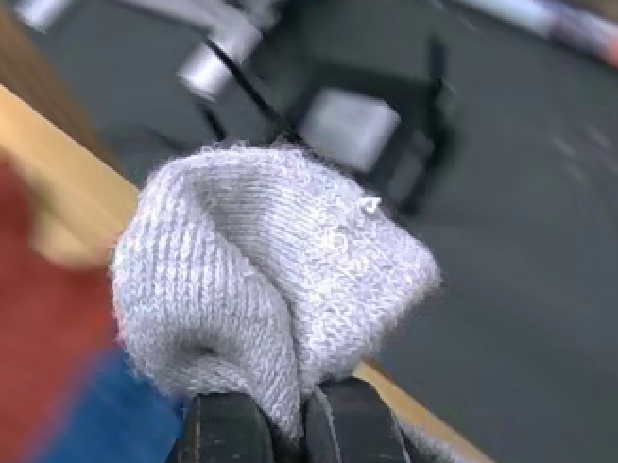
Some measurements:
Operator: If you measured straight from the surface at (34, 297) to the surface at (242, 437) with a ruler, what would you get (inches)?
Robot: 9.1 inches.
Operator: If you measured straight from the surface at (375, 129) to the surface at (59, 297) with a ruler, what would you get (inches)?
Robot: 31.6 inches.
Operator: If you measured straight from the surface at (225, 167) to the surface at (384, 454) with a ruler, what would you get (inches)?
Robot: 1.8 inches.
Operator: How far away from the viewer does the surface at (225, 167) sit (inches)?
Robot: 4.0 inches.
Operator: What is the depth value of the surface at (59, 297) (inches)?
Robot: 11.1 inches.
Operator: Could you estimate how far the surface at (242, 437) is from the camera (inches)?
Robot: 3.0 inches.
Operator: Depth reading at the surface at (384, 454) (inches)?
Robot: 2.9 inches.
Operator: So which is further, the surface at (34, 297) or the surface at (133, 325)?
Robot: The surface at (34, 297).
